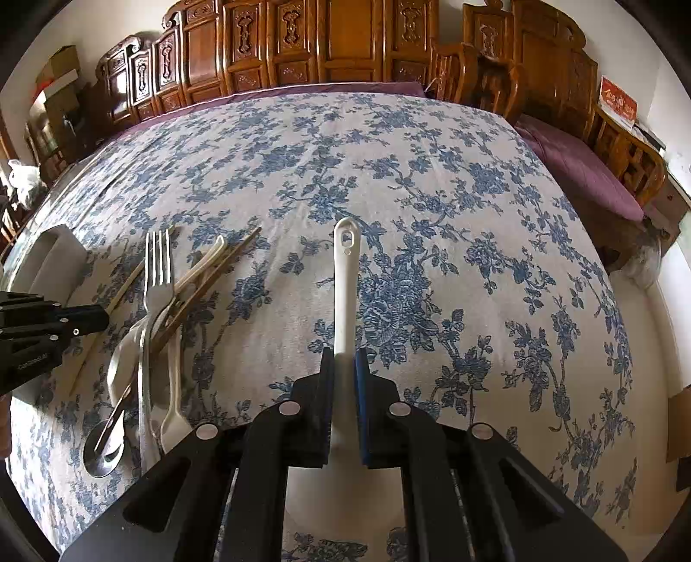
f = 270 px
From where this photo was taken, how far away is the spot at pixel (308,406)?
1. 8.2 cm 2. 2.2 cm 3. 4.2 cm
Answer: 1. 8.2 cm
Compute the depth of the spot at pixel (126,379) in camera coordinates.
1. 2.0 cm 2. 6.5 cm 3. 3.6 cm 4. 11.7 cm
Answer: 4. 11.7 cm
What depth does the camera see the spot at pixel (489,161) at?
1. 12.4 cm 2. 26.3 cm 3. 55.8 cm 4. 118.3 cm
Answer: 2. 26.3 cm
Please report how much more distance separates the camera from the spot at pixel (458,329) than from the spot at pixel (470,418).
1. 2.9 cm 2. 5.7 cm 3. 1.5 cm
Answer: 1. 2.9 cm
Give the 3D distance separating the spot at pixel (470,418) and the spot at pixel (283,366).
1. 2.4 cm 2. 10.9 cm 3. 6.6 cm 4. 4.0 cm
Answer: 2. 10.9 cm
